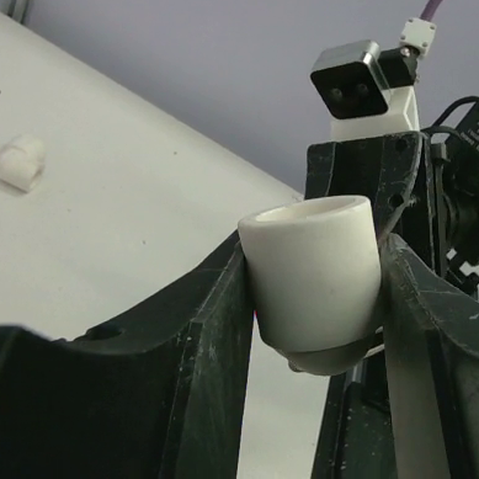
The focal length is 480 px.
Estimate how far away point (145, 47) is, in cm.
81.5
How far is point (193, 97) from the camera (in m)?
0.835
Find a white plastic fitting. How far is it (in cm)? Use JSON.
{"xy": [20, 159], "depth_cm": 49.8}
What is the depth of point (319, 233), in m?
0.113
